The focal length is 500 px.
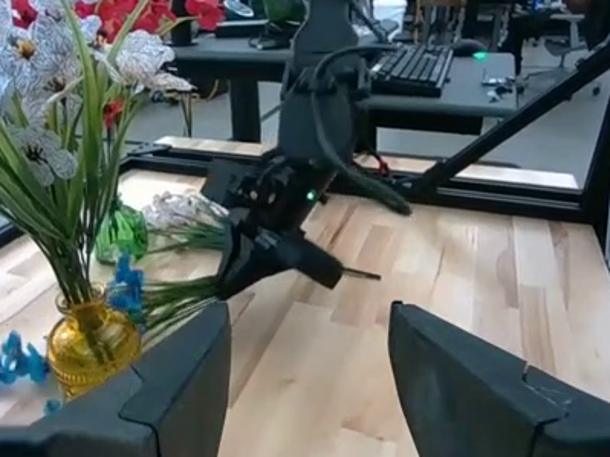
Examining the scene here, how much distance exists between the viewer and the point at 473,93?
1054 millimetres

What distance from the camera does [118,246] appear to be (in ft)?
1.889

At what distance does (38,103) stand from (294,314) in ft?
1.132

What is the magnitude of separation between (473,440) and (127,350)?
308 millimetres

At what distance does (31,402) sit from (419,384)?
1.364 feet

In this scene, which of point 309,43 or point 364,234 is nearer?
point 309,43

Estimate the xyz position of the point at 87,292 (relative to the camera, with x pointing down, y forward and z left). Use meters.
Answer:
(0.042, 0.312, 0.142)

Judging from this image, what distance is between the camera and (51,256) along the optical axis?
28.0 cm

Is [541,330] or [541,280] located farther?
[541,280]

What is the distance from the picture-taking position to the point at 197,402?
7.4 cm

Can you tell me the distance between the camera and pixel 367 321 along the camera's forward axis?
1.630 ft

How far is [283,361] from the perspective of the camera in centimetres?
44.7

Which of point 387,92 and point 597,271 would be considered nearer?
point 597,271

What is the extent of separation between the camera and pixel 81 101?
23.1cm

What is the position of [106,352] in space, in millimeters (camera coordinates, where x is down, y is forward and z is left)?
(84, 325, 135)

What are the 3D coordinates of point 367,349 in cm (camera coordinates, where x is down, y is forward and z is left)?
(11.2, 46.2, -5.7)

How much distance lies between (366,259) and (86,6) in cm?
43.5

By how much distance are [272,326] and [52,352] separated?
221 millimetres

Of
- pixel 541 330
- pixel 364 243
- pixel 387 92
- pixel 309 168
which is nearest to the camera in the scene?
pixel 309 168

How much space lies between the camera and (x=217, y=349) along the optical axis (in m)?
0.086

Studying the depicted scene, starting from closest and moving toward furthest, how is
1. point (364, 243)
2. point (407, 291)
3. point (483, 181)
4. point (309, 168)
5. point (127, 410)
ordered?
point (127, 410) → point (309, 168) → point (407, 291) → point (364, 243) → point (483, 181)

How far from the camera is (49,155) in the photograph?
0.227 m

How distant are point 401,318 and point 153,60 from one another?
0.506ft
